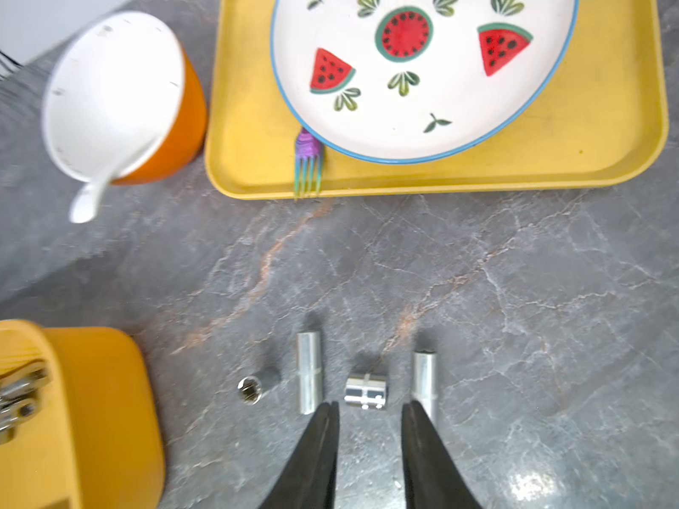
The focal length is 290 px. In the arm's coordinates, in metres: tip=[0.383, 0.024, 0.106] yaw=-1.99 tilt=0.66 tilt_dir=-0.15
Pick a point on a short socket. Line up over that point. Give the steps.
Short socket: at (365, 391)
Spot straight below the gripper: (400, 360)
Gap right in the image ~ -0.020 m
Gap up in the image ~ -0.016 m
Image right, in the arm's axes = (cos(yaw), sin(yaw)) = (cos(-1.99), sin(-1.99)) = (-0.407, -0.913)
Image up, in the arm's axes = (-sin(yaw), cos(yaw)) = (0.913, -0.407)
Move = gap right * image right + gap up * image up = -0.020 * (-0.407, -0.913) + (-0.016) * (0.913, -0.407) = (-0.006, 0.025) m
New position = tip + move = (0.383, 0.024) + (-0.006, 0.025) = (0.377, 0.049) m
Distance to move = sqrt((-0.006)**2 + 0.025**2) = 0.026 m
Already lined up (within 0.02 m)? 0.026 >= 0.02, so no
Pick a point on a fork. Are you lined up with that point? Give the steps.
Fork: at (308, 169)
Spot straight below the gripper: (400, 360)
Gap right in the image ~ -0.067 m
Gap up in the image ~ 0.128 m
Image right, in the arm's axes = (cos(yaw), sin(yaw)) = (cos(-1.99), sin(-1.99)) = (-0.407, -0.913)
Image up, in the arm's axes = (-sin(yaw), cos(yaw)) = (0.913, -0.407)
Move = gap right * image right + gap up * image up = -0.067 * (-0.407, -0.913) + 0.128 * (0.913, -0.407) = (0.144, 0.009) m
New position = tip + move = (0.383, 0.024) + (0.144, 0.009) = (0.527, 0.033) m
Distance to move = sqrt(0.144**2 + 0.009**2) = 0.144 m
Lined up (within 0.02 m)? 0.144 >= 0.02, so no
